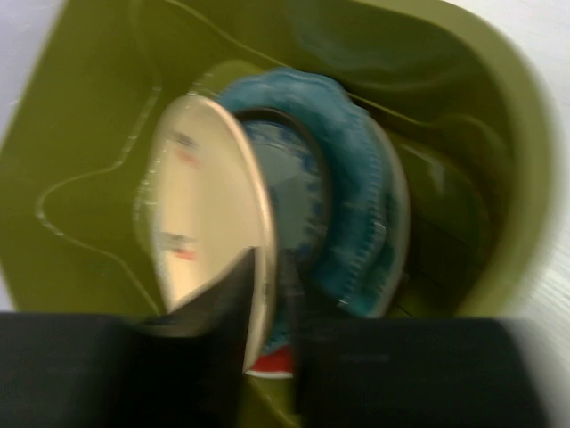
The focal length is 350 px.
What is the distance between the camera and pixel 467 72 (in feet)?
0.406

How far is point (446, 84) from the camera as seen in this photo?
0.481 ft

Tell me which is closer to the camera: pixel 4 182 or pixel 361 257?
pixel 361 257

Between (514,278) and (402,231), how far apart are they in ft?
0.365

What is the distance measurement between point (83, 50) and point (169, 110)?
0.102m

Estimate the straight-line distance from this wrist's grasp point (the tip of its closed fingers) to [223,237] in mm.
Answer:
66

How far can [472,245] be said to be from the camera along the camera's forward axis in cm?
22.9

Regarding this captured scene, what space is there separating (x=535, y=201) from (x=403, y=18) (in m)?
0.080

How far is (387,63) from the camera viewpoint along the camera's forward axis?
0.563ft

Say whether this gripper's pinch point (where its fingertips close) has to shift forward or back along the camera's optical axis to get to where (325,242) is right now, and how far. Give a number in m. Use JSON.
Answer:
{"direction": "forward", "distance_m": 0.064}

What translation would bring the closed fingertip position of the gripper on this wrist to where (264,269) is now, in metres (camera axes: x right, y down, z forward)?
(-0.002, 0.003, -0.011)

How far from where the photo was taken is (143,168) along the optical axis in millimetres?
413

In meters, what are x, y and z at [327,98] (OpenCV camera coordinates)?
(0.028, -0.080, 0.232)

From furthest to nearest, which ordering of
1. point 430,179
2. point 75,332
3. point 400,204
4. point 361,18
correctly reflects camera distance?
point 430,179
point 400,204
point 361,18
point 75,332

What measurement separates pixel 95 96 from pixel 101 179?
0.302 ft

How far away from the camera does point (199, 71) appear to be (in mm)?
379

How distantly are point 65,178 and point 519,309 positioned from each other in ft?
1.373

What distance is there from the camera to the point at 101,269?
34.5cm

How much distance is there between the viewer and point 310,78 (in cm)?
24.3

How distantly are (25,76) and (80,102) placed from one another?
0.080 m

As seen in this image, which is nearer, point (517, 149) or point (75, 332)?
point (75, 332)

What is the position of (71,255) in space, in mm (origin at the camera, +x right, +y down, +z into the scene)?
(-207, 35, 335)

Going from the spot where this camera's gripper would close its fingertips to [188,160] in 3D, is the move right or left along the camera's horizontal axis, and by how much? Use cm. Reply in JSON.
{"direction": "left", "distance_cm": 5.6}

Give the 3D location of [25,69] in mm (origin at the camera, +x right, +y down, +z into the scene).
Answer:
(-264, -152, 350)

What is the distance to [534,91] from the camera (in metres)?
0.099

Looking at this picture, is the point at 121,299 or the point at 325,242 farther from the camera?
the point at 121,299

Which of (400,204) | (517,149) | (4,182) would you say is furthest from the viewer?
(4,182)
